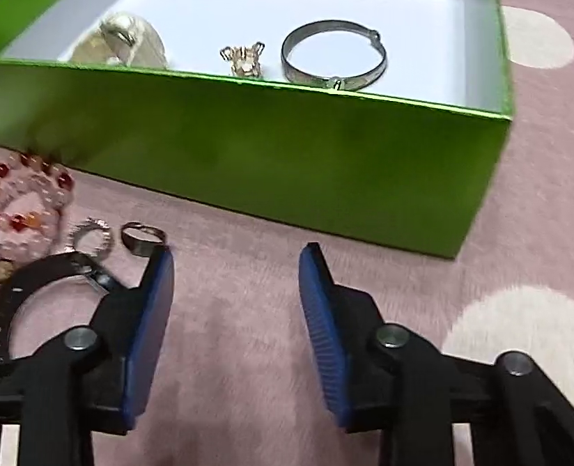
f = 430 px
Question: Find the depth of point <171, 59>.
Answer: 0.238 metres

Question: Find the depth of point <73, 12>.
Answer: 0.253 metres

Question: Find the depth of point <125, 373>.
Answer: 0.076 metres

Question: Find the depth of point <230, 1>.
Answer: 0.267 metres

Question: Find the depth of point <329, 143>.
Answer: 0.121 metres

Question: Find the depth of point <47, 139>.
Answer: 0.183 metres

